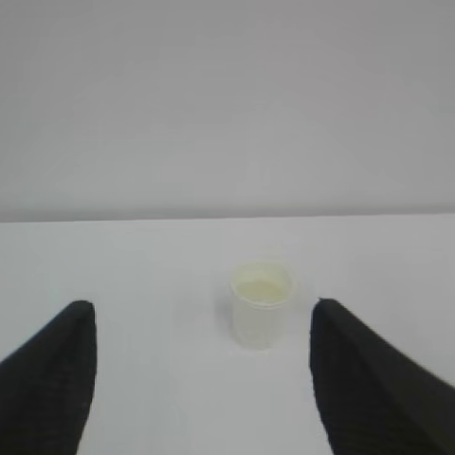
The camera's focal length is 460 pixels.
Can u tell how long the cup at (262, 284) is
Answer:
10.0 cm
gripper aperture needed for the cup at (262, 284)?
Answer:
5.8 cm
